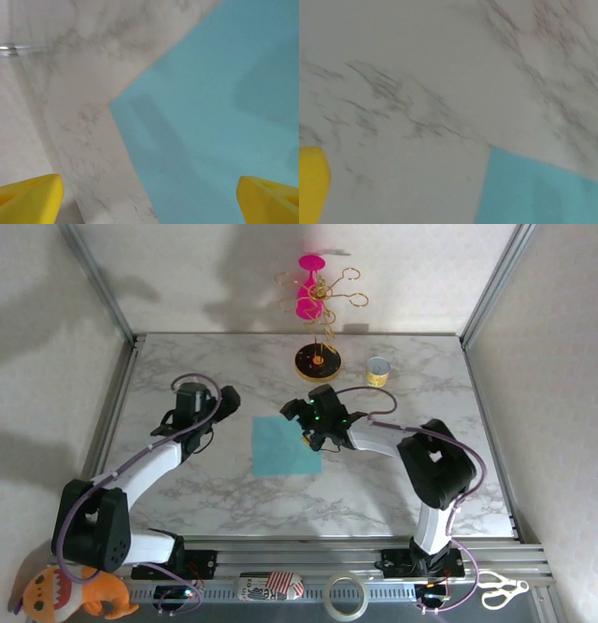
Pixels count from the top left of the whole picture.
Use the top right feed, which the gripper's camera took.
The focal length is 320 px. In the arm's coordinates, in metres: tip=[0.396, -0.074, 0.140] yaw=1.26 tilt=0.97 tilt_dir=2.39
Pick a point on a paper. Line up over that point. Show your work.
Paper: at (565, 222)
Where the gripper would land: (380, 168)
Offset right in the picture: about 0.155 m
Offset up in the picture: about -0.041 m
Picture right, in the arm's axes = (cos(yaw), sin(yaw)) = (cos(1.26), sin(1.26)) = (0.306, 0.952)
Picture up, in the arm's axes = (-sin(yaw), cos(yaw)) = (-0.952, 0.306)
Move = offset right * picture right + offset up * picture up = 0.155 * (0.306, 0.952) + (-0.041) * (-0.952, 0.306) = (0.086, 0.135) m
Target = tip + move = (0.396, -0.074) + (0.086, 0.135) = (0.482, 0.061) m
Distance to move = sqrt(0.086^2 + 0.135^2) = 0.160 m
Lined up already (within 0.02 m)? 0.160 >= 0.02, so no
